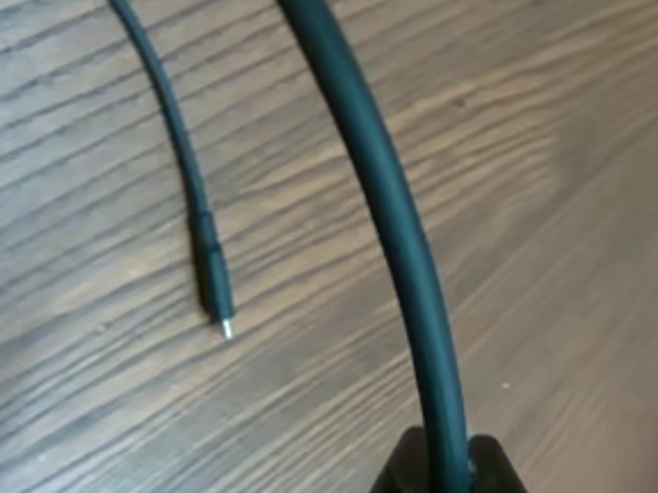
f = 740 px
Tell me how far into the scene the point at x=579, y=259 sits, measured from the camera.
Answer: 0.375 m
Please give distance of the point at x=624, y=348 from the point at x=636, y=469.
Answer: 0.077 m
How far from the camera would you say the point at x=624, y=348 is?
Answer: 0.406 m
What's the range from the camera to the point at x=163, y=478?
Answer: 0.251 m
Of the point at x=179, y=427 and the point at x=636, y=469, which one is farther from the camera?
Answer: The point at x=636, y=469
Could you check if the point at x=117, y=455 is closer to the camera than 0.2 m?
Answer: No
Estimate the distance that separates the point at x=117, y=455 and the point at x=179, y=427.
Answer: 0.020 m
